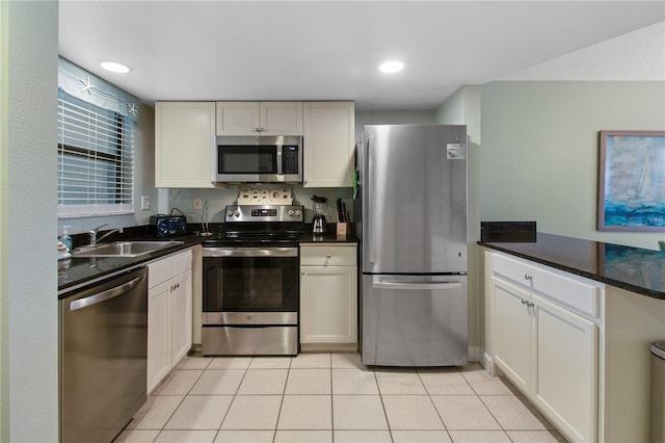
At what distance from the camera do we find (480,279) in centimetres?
247

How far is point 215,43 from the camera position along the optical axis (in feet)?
6.07

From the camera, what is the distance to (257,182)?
9.44 ft

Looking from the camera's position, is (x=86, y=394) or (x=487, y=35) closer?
(x=86, y=394)

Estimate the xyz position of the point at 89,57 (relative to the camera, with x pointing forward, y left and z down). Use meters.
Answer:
(2.04, 1.49, -1.01)

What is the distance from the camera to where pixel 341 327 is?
8.64ft

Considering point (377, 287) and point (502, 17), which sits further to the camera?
point (377, 287)

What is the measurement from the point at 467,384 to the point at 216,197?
261 centimetres

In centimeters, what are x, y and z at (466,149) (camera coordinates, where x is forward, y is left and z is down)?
(231, -93, -50)

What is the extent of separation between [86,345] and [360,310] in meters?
1.77

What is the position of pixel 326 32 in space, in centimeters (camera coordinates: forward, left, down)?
(174, 3, -99)

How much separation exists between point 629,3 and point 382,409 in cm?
237

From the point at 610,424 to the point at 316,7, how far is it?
217 cm

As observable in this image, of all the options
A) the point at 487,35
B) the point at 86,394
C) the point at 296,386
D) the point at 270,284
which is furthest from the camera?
the point at 270,284

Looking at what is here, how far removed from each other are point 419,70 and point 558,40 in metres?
0.77

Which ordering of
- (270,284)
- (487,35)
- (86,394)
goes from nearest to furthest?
(86,394)
(487,35)
(270,284)

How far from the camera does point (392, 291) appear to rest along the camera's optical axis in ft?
7.70

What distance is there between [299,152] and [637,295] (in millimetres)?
2301

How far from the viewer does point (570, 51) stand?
1951 millimetres

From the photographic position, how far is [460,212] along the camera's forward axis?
7.63ft

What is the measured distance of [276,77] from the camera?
234cm

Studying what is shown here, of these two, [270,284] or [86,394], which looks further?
[270,284]

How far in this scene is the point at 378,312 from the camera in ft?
7.77
